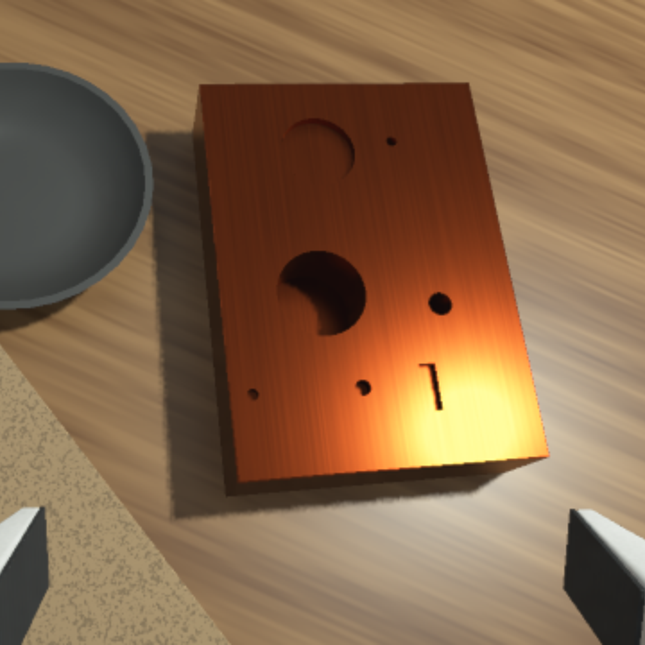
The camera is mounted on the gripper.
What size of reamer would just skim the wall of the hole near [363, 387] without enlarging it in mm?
6

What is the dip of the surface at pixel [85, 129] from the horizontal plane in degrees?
39

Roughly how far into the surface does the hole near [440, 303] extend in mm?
12

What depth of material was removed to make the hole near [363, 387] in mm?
5

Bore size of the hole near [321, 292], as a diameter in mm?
33

